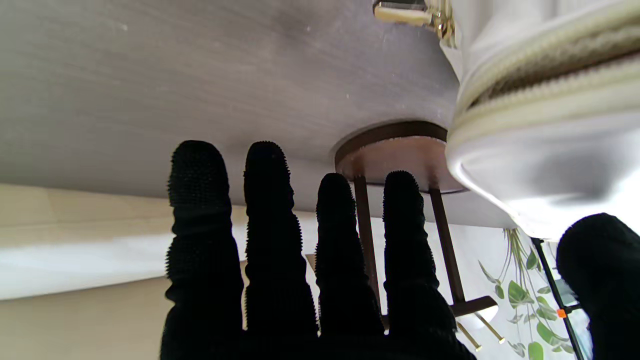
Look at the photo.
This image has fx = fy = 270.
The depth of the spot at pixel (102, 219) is 31.0 cm.
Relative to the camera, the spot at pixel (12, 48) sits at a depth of 14.1 cm.
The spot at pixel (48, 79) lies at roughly 16.0 cm from the camera.
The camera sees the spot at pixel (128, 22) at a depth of 13.4 cm.
